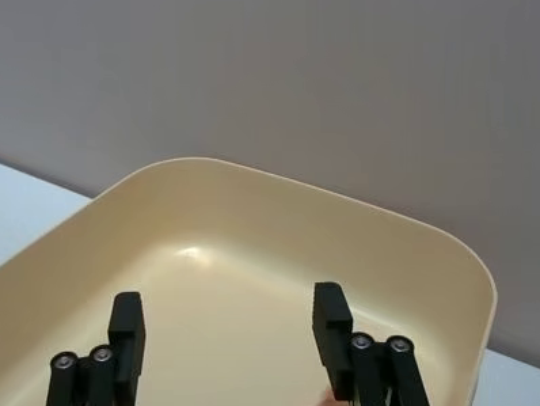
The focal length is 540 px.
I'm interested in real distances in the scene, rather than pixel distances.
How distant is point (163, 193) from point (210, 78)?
9.6 cm

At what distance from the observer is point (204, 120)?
37.1cm

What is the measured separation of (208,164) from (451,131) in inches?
6.55

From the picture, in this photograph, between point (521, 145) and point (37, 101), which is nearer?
point (521, 145)

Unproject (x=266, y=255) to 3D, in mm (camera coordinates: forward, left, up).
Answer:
(395, 3, -39)

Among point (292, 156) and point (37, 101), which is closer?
point (292, 156)

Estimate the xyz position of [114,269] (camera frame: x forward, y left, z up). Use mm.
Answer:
(376, 112, -48)

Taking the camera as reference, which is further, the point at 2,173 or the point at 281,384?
the point at 2,173

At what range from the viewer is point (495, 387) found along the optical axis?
332 mm

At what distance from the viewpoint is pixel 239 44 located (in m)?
0.321

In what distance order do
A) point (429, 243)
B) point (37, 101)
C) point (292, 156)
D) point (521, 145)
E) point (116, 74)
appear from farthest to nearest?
point (37, 101)
point (116, 74)
point (292, 156)
point (429, 243)
point (521, 145)

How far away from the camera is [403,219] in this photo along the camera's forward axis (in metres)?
0.329

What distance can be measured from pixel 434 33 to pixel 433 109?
4.1cm

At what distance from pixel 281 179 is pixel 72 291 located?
0.519 feet

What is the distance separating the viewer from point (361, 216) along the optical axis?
1.127ft

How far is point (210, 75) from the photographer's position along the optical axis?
34.5 centimetres

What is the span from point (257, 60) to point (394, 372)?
0.723 feet

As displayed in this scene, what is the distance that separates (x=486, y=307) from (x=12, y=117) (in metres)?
0.420

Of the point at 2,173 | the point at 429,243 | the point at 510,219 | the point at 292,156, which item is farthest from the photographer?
the point at 2,173

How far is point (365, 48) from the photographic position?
11.27 inches

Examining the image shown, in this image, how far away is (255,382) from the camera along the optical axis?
329 mm

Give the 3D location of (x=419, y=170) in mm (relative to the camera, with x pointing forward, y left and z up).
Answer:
(314, -85, 19)

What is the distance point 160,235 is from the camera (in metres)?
0.406
